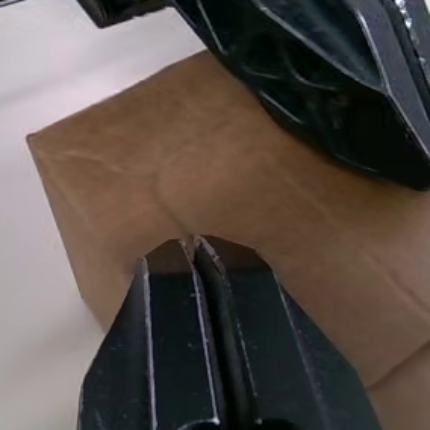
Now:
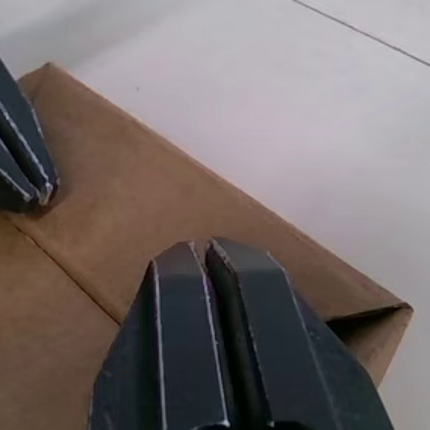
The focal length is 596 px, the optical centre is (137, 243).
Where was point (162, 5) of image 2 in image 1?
out of view
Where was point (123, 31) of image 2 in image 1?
out of view
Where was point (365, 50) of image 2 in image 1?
out of view
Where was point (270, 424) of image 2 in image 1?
on the gripper
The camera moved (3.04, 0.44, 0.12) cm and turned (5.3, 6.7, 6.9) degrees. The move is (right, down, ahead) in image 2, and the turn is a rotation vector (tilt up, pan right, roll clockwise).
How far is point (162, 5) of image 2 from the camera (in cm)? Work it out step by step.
Match in image 1: out of view, so can't triangulate
Estimated depth: about 28.0 cm
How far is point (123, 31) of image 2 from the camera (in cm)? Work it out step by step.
Match in image 1: out of view, so can't triangulate
Estimated depth: about 26.9 cm
